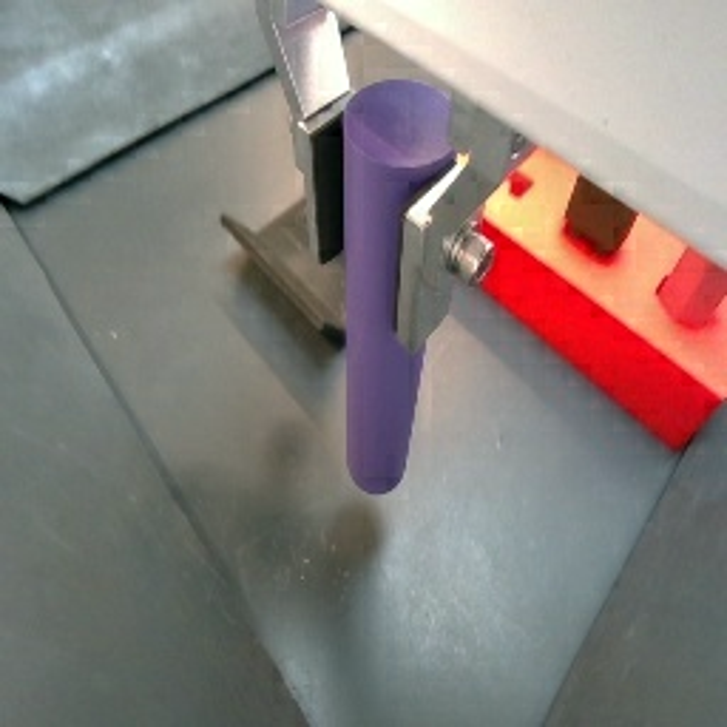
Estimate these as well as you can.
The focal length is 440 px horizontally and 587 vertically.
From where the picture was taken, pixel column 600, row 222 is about 295 mm away.
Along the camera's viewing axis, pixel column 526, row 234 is 319 mm out.
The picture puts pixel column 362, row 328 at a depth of 157 mm.
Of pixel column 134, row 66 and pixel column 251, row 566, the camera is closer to pixel column 251, row 566.
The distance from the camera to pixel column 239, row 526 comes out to 271 mm.
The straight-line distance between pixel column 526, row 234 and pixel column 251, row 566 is 252 mm.
